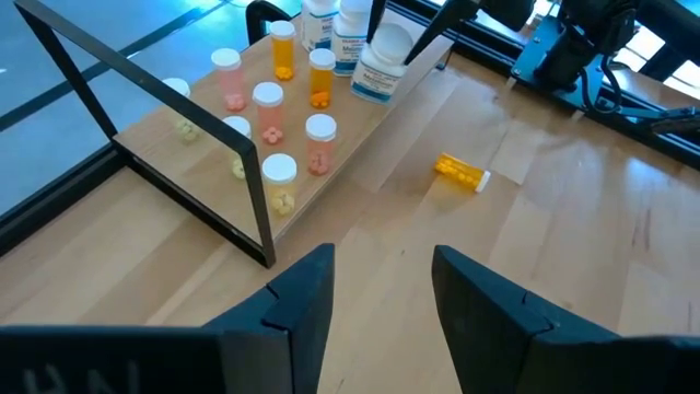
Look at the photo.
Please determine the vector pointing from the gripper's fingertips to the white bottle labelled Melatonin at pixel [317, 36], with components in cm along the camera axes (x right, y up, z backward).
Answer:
(-5.3, 21.8, -32.1)
